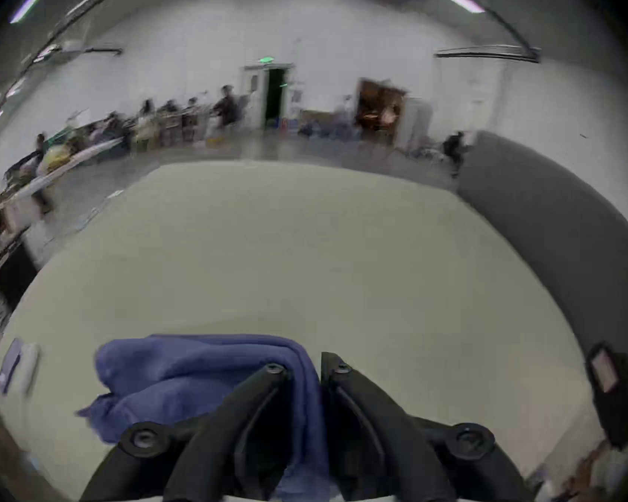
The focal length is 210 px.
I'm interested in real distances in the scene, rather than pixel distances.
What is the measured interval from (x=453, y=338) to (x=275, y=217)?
604 mm

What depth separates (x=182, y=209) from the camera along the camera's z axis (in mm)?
669

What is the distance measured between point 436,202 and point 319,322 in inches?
41.93

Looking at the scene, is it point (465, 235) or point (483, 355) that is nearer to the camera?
point (483, 355)

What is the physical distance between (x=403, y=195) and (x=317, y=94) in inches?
240.62

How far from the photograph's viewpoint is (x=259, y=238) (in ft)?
1.890

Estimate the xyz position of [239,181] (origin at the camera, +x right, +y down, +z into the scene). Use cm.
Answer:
(-34.9, -33.0, 92.7)

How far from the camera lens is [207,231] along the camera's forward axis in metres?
0.572

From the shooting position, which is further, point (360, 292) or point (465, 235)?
point (465, 235)

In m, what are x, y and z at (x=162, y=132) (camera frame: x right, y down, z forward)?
(-3.432, -2.790, 3.574)

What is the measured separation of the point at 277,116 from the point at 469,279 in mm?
6720

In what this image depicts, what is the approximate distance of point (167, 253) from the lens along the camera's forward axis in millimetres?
475

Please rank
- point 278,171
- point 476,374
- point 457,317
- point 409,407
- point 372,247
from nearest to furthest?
1. point 409,407
2. point 476,374
3. point 457,317
4. point 372,247
5. point 278,171

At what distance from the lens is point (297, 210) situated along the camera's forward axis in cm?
73.2

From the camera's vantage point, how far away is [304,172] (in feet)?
3.730

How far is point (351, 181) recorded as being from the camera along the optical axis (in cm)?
109.9

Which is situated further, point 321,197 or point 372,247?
point 321,197

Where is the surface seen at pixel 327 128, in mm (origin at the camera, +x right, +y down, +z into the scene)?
(411, -3547, 5519)

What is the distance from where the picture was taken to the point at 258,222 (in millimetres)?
644

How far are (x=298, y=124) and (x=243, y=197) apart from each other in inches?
229.47

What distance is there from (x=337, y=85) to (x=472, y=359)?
7.105 meters

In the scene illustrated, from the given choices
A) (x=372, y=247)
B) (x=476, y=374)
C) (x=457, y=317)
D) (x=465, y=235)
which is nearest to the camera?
(x=476, y=374)

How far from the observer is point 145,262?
0.434 meters
